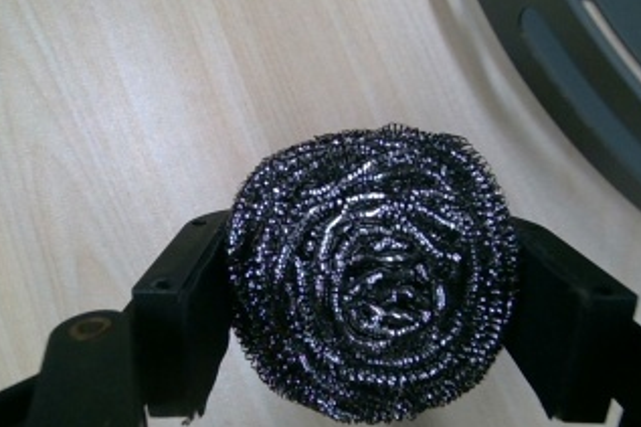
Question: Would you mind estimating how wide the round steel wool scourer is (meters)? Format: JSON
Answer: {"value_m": 0.044}

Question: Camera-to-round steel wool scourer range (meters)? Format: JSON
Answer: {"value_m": 0.064}

